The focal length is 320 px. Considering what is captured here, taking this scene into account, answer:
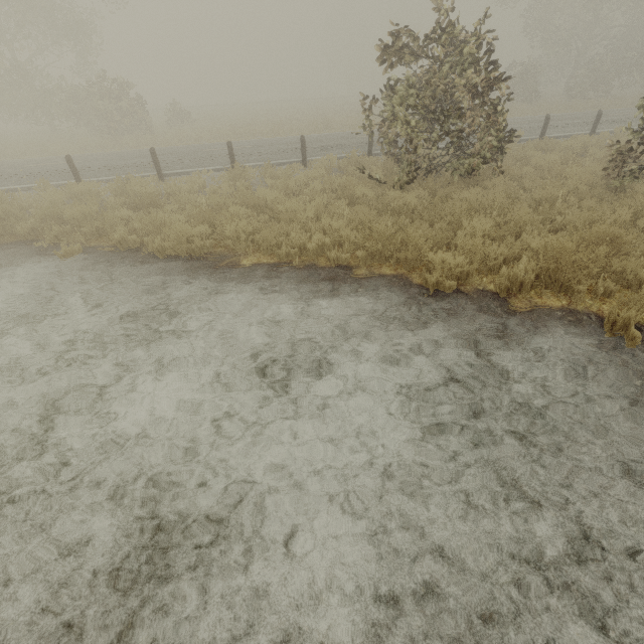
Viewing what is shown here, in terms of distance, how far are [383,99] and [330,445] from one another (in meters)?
8.20

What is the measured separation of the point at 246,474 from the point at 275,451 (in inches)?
13.2

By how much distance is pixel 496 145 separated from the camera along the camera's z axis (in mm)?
7195

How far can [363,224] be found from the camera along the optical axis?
655cm

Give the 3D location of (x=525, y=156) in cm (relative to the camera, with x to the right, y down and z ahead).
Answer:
(691, -561, 1092)

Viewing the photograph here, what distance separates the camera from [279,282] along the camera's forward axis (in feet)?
18.6

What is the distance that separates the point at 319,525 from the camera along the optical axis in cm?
265

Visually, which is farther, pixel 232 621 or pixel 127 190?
pixel 127 190

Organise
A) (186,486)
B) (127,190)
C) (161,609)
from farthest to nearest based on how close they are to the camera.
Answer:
(127,190)
(186,486)
(161,609)

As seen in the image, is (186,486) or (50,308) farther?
(50,308)

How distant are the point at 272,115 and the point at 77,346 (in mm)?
32226

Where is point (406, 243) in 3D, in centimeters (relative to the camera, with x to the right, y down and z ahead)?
(153, -144, 588)

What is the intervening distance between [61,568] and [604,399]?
523 cm

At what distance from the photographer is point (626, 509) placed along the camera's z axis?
2.61 m

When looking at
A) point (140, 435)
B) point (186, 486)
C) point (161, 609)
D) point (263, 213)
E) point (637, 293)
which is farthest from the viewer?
point (263, 213)

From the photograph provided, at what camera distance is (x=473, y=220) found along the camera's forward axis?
18.8 feet

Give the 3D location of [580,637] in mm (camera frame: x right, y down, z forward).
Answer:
(1653, 2021, 2062)

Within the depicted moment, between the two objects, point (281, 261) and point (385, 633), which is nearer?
point (385, 633)

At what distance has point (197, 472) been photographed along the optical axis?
3076mm

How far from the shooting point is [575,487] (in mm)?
2746

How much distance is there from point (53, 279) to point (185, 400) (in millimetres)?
4735

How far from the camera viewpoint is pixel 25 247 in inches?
298

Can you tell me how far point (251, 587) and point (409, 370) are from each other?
2599 millimetres
